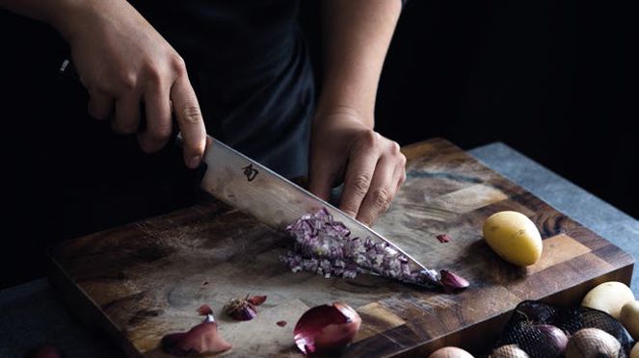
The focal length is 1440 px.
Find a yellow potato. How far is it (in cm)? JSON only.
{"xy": [513, 238], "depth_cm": 106.9}
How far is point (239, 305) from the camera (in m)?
1.007
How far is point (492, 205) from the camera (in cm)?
116.2
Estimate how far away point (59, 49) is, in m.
1.142
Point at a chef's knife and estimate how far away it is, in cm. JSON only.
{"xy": [270, 192], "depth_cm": 107.8}
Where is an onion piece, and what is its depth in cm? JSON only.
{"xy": [326, 327], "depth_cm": 97.1}
